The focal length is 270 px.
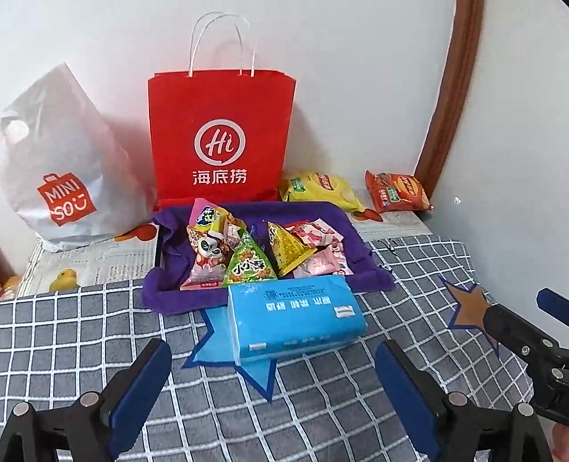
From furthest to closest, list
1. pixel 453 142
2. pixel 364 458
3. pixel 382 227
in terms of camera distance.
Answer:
1. pixel 453 142
2. pixel 382 227
3. pixel 364 458

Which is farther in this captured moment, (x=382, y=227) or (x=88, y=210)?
(x=382, y=227)

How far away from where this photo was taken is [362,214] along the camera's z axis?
616mm

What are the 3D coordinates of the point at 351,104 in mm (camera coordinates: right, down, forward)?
(156, -299, 578)

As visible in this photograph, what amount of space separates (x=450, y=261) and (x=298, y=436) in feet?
1.60

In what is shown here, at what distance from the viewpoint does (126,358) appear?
0.880ft

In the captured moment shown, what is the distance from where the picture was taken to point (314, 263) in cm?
42.4

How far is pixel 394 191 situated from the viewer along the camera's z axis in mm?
652

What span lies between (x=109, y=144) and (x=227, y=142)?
0.20m

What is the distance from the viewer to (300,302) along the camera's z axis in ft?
1.02

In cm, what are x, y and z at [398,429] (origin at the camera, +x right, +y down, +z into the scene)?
(14.2, 23.1, 24.2)

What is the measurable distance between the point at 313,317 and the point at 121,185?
1.199 ft

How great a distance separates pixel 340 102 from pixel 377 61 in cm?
14.4

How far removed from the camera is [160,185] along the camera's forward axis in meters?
0.45

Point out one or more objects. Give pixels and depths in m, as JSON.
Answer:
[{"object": "red paper bag", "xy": [217, 140], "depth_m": 0.427}, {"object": "blue tissue pack", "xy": [293, 319], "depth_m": 0.293}, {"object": "white Miniso bag", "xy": [59, 171], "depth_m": 0.303}, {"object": "yellow triangular packet", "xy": [285, 247], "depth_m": 0.416}, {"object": "purple cloth-lined tray", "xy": [171, 300], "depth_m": 0.317}, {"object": "green packet", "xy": [249, 267], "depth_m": 0.361}]

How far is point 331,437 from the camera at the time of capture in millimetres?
230

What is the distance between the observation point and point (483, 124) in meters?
0.53

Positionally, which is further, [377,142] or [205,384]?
[377,142]
